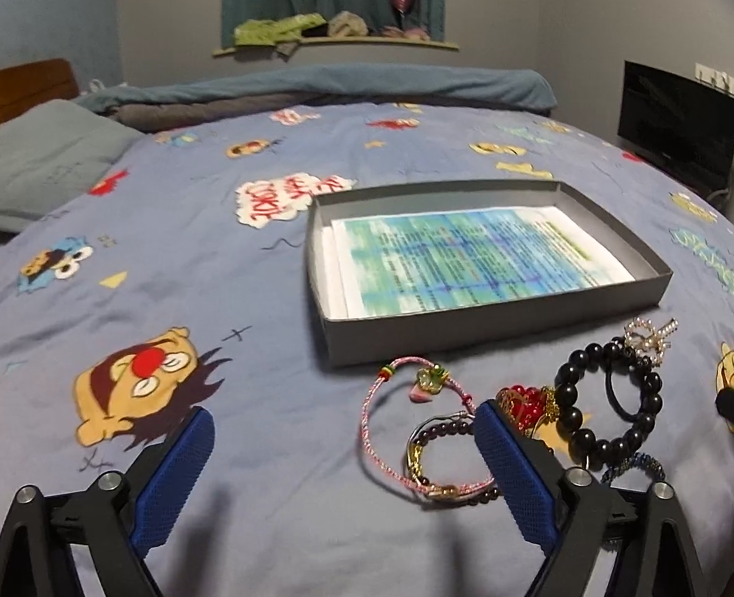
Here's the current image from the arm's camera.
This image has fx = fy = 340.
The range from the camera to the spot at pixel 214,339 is 21.2 cm.
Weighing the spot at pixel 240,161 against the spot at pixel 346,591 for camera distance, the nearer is the spot at pixel 346,591.
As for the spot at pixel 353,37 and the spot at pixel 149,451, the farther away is the spot at pixel 353,37.
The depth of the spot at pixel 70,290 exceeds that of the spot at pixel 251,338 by 4.2 cm.
